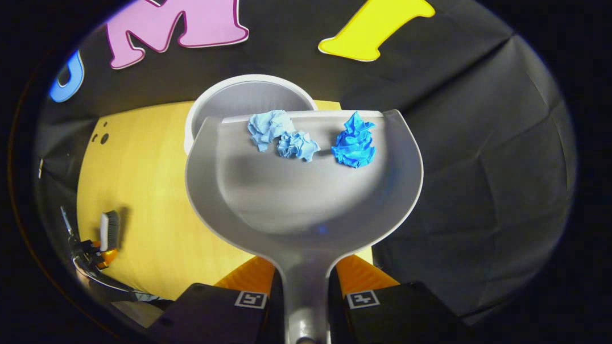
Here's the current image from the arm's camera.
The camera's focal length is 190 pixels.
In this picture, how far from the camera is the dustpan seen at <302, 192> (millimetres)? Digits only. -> 172
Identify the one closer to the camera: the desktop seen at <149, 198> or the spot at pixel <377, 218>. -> spot at pixel <377, 218>
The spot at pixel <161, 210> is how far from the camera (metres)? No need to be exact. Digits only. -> 0.29
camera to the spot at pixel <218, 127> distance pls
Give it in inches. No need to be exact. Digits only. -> 7
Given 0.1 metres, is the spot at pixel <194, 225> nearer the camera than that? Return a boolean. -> False
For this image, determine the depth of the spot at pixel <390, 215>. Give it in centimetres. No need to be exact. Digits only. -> 13
